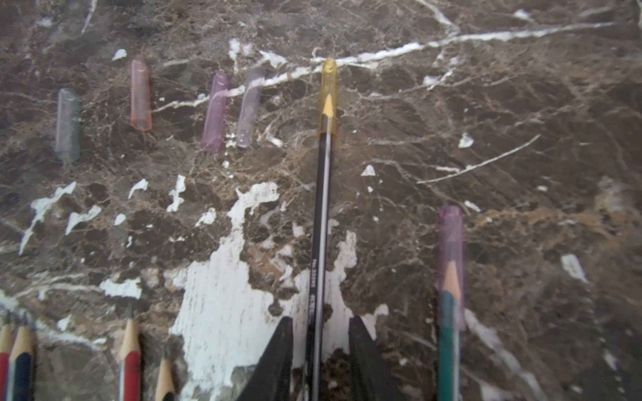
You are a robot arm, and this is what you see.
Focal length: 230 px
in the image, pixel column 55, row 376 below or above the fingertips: below
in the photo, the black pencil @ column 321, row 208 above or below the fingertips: above
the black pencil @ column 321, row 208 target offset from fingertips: 0 centimeters right / 4 centimeters up / 3 centimeters forward
